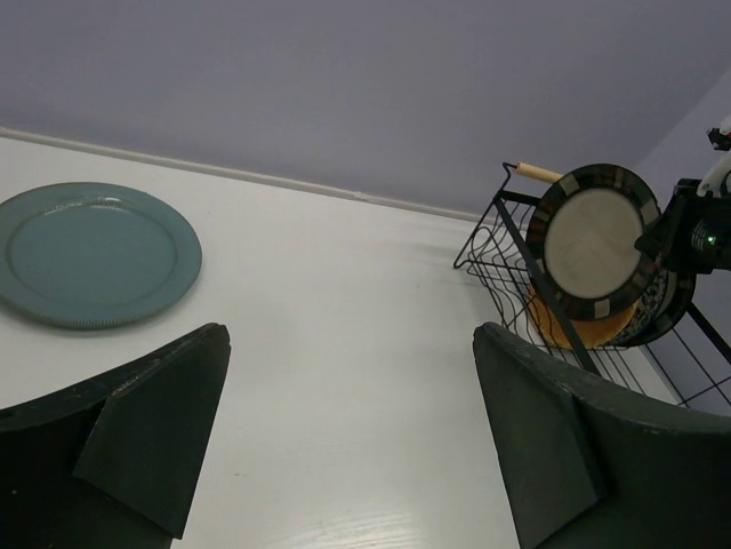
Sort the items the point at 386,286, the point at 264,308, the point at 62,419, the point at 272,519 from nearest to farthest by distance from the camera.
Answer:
the point at 62,419 → the point at 272,519 → the point at 264,308 → the point at 386,286

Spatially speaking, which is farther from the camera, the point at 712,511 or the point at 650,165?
the point at 650,165

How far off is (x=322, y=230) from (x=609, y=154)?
62.9 cm

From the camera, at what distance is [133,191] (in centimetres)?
57.4

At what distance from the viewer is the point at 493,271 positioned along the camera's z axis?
31.33 inches

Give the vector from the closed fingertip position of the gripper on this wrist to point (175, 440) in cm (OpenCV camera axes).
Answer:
(-4.3, 2.4, -3.9)

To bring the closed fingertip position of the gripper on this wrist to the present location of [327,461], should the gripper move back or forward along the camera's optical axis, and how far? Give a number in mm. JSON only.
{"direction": "forward", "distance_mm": 300}

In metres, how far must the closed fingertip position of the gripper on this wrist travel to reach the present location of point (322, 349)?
0.400

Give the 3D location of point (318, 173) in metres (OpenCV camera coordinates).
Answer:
(-0.089, -0.190, 0.786)

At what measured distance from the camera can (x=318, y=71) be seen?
650 millimetres

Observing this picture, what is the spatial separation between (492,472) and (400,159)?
1.753ft

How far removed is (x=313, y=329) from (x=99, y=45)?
17.78 inches

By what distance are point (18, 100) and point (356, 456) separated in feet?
2.076

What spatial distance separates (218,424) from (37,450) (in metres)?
0.397

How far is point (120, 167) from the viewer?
62.1 cm

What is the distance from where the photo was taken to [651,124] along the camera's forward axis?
0.867 m

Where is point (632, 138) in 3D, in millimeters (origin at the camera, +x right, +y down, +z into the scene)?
(527, -285, 885)

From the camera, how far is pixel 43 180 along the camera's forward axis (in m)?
0.553

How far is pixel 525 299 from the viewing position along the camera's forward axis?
772 mm

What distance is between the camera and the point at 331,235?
0.693 metres

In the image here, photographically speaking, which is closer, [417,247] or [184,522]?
[184,522]

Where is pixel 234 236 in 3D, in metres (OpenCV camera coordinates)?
(-0.184, -0.062, 0.613)

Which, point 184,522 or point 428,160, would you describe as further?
point 428,160

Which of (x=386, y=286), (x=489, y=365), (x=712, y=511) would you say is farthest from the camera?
(x=386, y=286)

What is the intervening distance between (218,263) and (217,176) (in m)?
0.187

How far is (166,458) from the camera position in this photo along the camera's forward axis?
10.6 centimetres

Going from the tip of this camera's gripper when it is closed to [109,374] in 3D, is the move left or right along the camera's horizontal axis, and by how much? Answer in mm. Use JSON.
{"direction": "left", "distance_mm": 53}
